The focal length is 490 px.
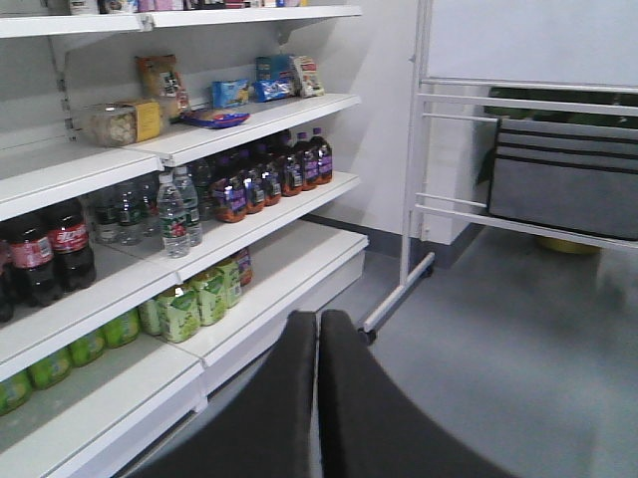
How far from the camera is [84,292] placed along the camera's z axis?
1.162 meters

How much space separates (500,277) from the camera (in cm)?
201.1

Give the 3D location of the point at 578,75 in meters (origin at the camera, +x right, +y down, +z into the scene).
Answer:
(0.667, -0.376, 1.257)

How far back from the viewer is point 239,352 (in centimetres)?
145.6

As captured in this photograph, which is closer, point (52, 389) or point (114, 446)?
point (114, 446)

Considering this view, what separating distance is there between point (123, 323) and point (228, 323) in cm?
29.1

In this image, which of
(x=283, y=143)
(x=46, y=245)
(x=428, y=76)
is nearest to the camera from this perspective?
(x=46, y=245)

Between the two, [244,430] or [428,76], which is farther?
[428,76]

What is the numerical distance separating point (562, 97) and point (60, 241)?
1.341 m

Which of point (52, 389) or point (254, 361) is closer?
point (52, 389)

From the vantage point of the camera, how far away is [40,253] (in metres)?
1.063

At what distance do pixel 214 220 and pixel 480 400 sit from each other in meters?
0.933

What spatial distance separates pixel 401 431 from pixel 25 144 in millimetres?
1357

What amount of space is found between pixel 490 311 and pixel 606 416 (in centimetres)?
53.4

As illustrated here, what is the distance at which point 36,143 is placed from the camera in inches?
48.00

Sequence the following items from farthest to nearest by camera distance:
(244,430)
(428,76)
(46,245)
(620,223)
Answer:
(428,76)
(620,223)
(46,245)
(244,430)

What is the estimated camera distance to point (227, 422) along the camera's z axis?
2.81 inches

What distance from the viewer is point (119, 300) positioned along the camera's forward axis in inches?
44.56

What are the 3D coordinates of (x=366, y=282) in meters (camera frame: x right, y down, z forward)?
(0.207, 0.243, 2.018)

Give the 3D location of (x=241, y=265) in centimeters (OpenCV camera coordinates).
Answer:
(-23.7, 13.5, 157.6)

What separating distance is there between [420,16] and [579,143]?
55.7cm

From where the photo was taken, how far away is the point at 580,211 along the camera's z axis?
135.3 cm

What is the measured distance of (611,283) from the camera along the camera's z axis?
1.945m
